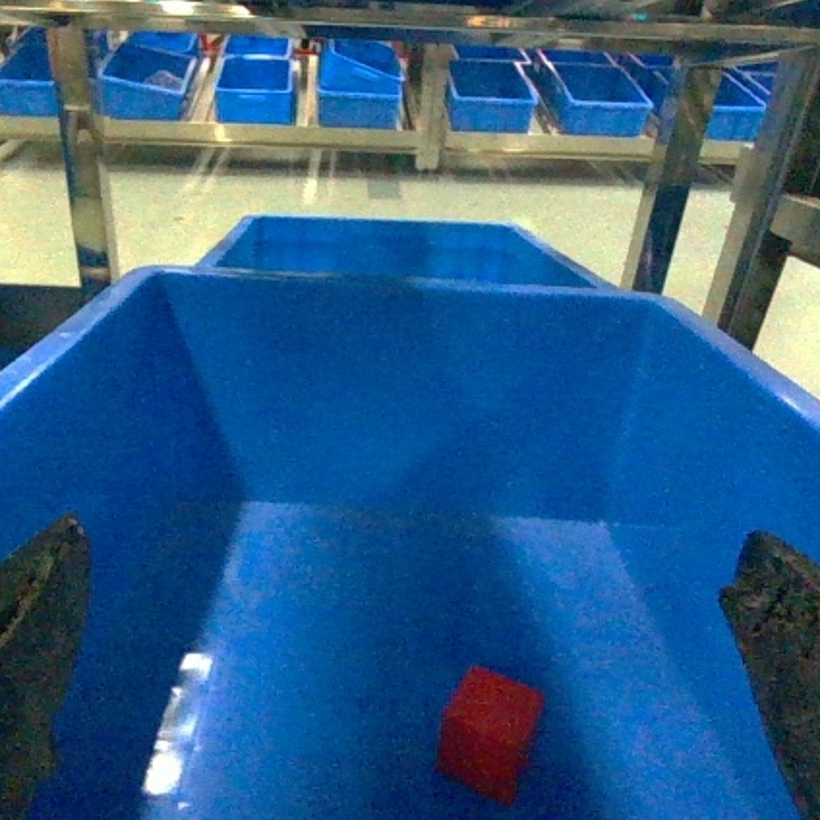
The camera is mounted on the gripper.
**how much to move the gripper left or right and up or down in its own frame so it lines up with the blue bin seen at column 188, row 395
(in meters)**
Move 0.121 m left and 0.211 m down.

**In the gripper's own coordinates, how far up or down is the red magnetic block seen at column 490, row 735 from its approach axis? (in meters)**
You'd move 0.226 m down.

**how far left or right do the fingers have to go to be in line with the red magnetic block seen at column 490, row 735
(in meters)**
It comes to 0.051 m right.

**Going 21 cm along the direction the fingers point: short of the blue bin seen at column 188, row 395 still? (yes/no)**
yes

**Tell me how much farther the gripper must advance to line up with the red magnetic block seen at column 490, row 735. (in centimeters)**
Close to 13.2 cm.

